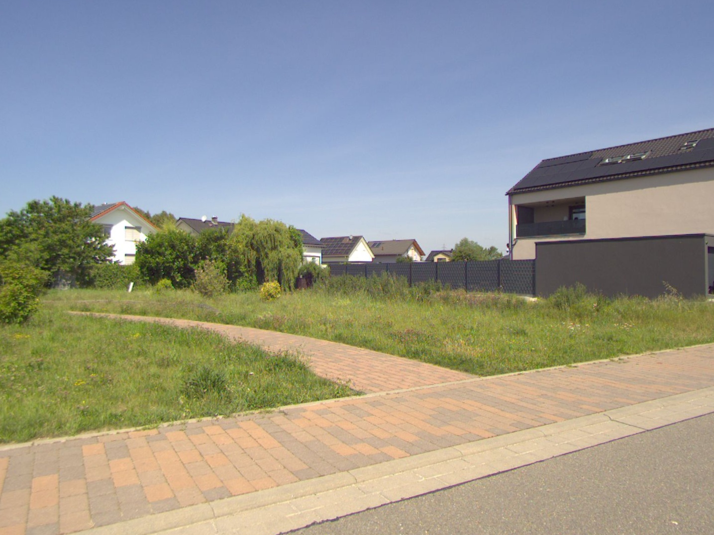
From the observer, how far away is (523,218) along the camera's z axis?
117ft

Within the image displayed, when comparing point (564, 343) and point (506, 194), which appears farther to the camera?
point (506, 194)

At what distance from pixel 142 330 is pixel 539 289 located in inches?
1003

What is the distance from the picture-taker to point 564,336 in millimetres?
9571

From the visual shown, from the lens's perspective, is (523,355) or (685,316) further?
(685,316)

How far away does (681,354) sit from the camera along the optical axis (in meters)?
8.36

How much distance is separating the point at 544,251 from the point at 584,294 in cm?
371

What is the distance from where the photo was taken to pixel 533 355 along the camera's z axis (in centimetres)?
770

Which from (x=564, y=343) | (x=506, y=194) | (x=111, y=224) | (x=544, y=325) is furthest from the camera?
(x=111, y=224)

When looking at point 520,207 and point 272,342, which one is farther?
point 520,207

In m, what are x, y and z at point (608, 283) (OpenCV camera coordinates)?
(13.37, 0.79, 27.28)

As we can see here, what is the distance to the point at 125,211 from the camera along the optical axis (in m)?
49.5

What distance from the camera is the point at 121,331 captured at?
1002 centimetres

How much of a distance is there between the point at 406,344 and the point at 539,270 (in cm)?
2409

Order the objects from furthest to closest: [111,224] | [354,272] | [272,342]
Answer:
[111,224]
[354,272]
[272,342]

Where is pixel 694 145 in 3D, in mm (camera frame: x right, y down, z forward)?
(18111, -6306, 27724)

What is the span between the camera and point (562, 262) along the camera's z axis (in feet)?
95.4

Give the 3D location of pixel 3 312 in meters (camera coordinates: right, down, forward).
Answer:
(-8.05, 1.00, 10.61)

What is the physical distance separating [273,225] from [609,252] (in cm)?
2645

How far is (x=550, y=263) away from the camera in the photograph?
1167 inches

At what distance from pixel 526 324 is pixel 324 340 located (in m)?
4.67

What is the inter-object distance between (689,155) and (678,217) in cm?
319

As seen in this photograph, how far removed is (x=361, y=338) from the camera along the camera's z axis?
29.8 ft
